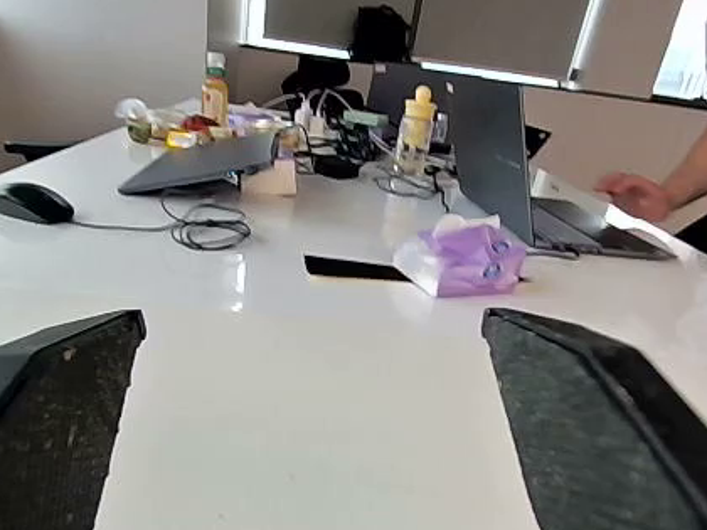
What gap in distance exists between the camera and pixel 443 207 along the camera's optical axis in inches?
38.12

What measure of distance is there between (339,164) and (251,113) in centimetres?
41.0

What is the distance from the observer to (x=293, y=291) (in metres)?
0.534

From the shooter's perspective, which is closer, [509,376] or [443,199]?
[509,376]

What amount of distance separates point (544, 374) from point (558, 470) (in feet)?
0.044

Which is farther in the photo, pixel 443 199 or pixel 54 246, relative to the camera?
pixel 443 199

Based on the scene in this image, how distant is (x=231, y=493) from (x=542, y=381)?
9.68 inches

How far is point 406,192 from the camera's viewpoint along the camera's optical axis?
1034 mm

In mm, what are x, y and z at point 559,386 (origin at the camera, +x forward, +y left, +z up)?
(75, -29, -17)

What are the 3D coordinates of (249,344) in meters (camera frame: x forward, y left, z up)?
(0.425, 0.088, -0.068)

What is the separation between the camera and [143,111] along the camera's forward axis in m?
1.180

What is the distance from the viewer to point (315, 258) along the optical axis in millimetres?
627

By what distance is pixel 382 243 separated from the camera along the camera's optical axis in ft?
2.397

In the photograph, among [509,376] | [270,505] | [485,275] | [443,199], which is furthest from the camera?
[443,199]

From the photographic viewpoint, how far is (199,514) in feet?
0.853

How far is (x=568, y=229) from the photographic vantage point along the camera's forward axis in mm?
917

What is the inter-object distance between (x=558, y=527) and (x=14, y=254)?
22.58 inches

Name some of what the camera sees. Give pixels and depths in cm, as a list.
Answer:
- purple tissue pack [465,261]: 59.1 cm
- mouse [29,204]: 59.3 cm
